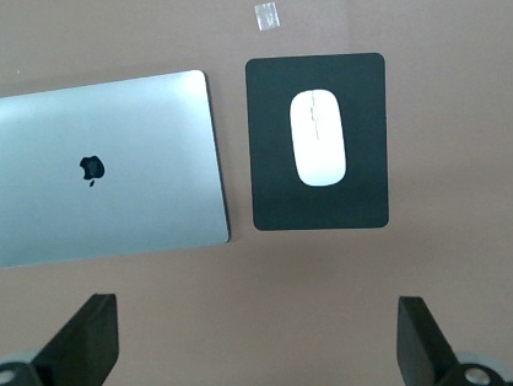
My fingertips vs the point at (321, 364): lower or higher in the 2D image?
higher
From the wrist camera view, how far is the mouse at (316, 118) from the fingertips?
15.9 in
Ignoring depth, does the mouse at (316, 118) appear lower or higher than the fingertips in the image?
higher
